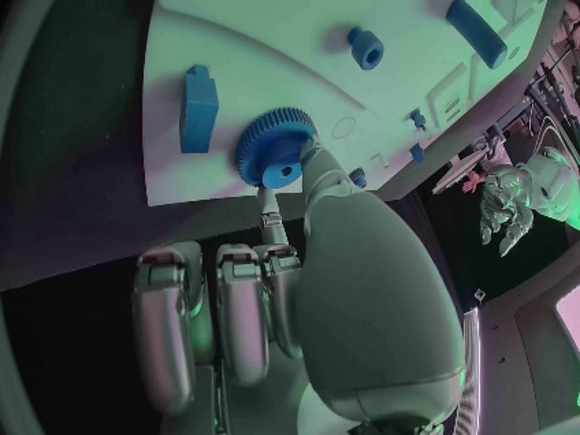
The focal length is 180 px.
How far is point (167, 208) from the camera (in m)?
0.120
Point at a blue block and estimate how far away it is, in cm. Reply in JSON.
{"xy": [200, 107], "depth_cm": 5.4}
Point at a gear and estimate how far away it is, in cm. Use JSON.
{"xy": [277, 148], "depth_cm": 11.1}
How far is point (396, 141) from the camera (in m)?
0.222
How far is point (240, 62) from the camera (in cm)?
6.9
